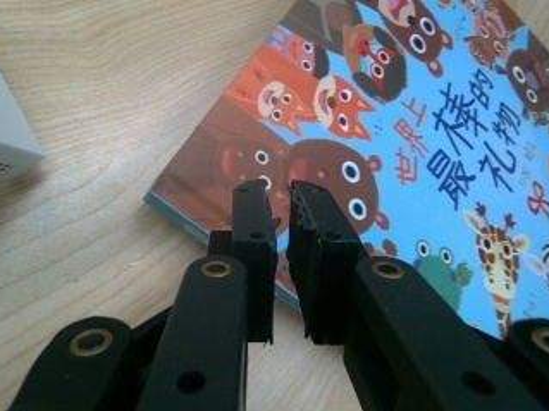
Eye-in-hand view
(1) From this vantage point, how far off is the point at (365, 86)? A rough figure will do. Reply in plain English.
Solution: 178 mm or so.
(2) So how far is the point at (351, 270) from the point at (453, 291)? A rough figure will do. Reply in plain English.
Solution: ~116 mm
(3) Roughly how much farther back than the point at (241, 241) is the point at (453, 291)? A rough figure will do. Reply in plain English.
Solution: Estimated 94 mm.
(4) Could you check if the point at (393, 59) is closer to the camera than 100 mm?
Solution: no
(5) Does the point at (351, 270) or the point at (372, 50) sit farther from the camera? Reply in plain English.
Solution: That's the point at (372, 50).
